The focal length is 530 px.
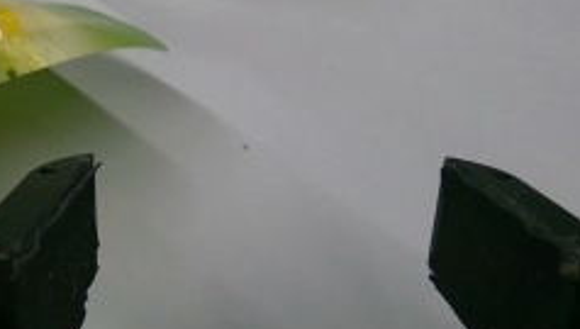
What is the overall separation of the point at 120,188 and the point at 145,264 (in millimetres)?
28

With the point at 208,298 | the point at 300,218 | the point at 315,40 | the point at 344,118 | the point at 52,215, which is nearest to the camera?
the point at 52,215

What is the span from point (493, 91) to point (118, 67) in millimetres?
149

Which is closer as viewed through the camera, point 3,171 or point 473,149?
point 3,171

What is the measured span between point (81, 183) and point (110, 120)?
98 mm

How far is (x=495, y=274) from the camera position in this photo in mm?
86

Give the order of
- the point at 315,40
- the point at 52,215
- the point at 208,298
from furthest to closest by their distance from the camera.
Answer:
the point at 315,40 → the point at 208,298 → the point at 52,215

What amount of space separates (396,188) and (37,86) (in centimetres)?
13.0

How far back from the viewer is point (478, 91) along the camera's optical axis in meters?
0.224

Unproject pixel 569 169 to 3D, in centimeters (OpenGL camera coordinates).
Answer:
(9.7, -0.1, -20.3)

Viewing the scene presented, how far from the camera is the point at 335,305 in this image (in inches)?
5.85

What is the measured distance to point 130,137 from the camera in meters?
0.173

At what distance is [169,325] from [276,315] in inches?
1.12

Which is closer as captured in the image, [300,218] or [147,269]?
[147,269]

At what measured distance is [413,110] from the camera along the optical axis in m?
0.208

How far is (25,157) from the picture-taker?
0.526 ft

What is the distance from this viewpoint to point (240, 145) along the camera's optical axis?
18.0 cm

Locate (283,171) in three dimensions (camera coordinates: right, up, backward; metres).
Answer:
(-0.003, -0.002, -0.176)

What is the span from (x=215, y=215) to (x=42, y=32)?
72 millimetres

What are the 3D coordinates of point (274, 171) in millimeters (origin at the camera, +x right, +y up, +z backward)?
(-6, -2, -175)

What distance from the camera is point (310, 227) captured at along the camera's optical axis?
16.4 cm

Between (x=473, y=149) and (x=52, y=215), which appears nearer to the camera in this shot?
(x=52, y=215)

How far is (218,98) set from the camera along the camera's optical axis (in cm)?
19.2
